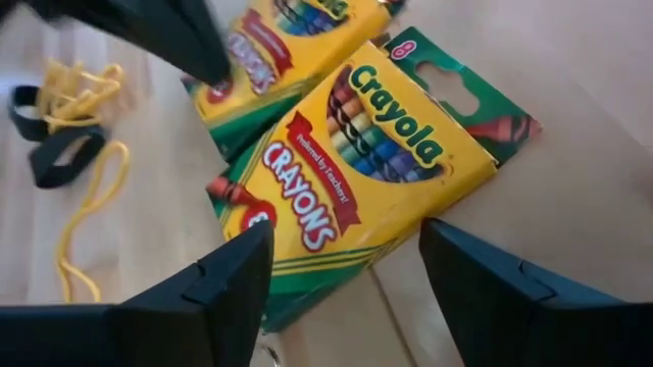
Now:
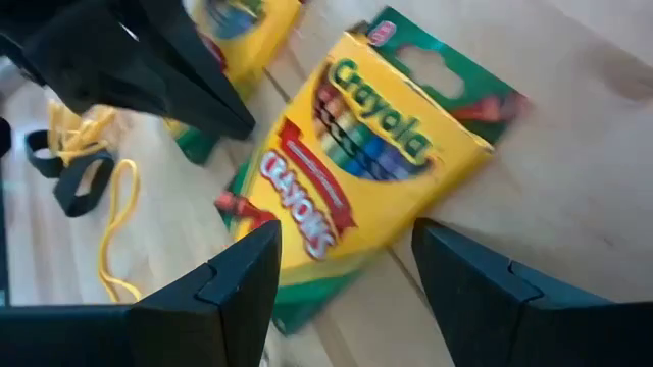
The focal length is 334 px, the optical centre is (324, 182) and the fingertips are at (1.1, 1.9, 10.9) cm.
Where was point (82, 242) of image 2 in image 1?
[46, 216]
